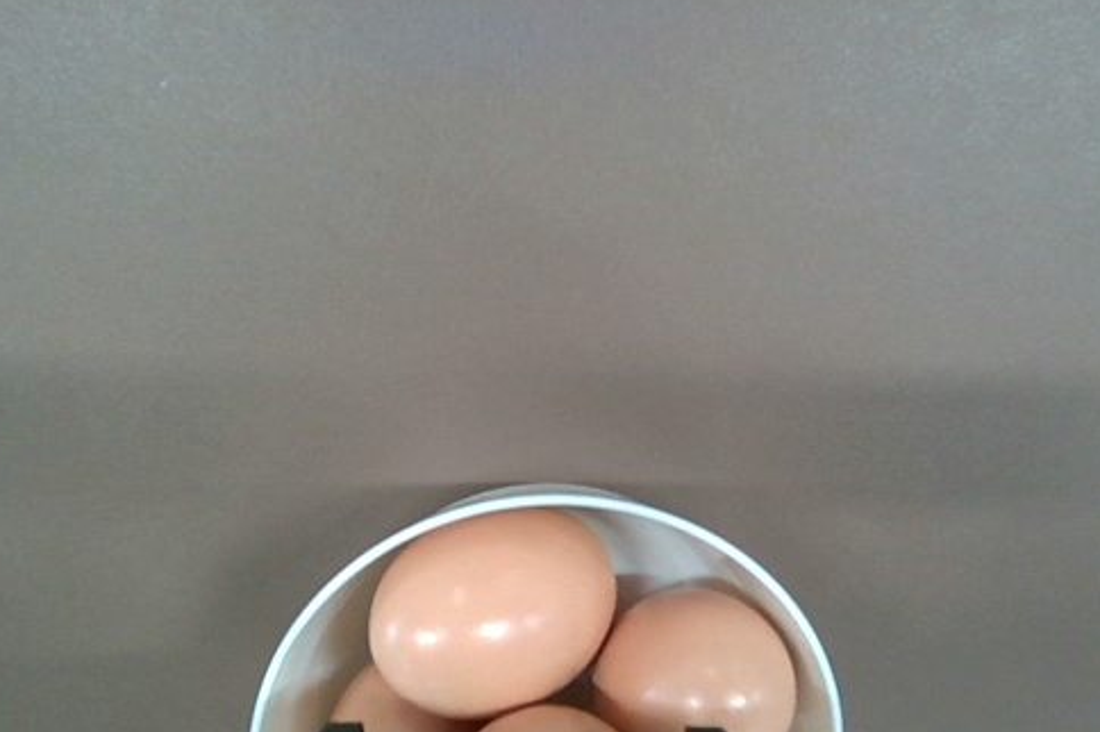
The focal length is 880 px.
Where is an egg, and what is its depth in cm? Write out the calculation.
Position in the image: (494, 605)
Edges: (371, 649), (612, 577)
Apparent size = sqrt((612 - 371)**2 + (649 - 577)**2) = 252 px
Physical size ~ 4.9 cm
Depth = focal length * physical size / apparent size = 880 * 4.9 / 252 = 17.1 cm
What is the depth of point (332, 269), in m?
0.192
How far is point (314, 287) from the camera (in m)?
0.193
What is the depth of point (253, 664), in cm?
21.4
